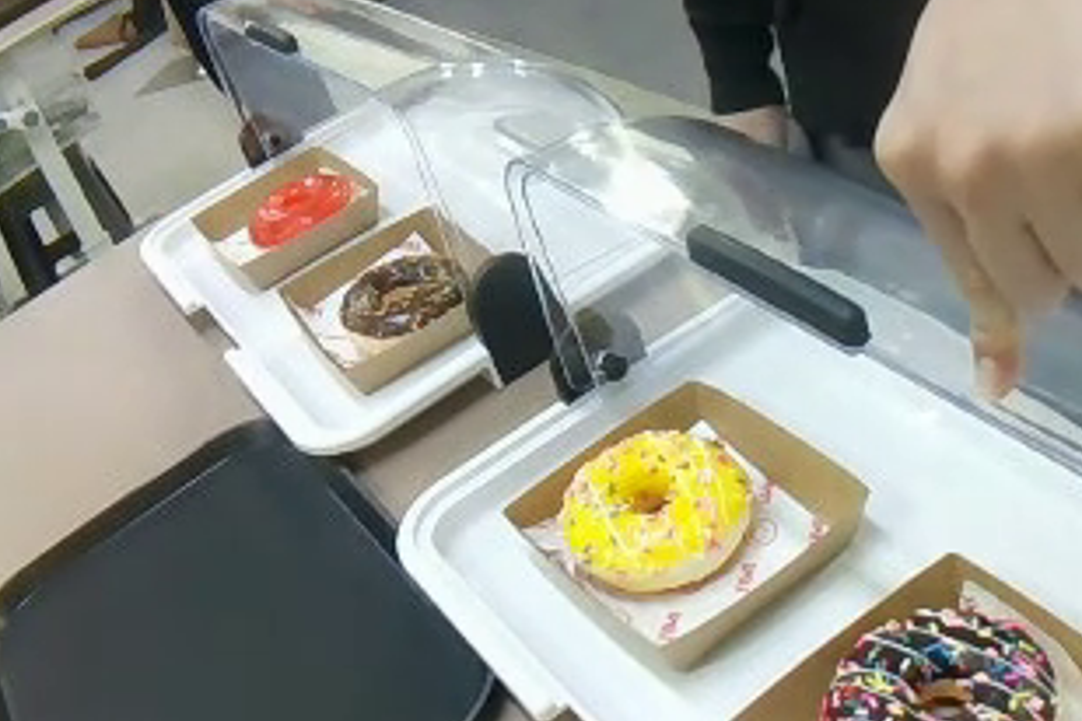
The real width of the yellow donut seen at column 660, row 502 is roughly 0.09m.
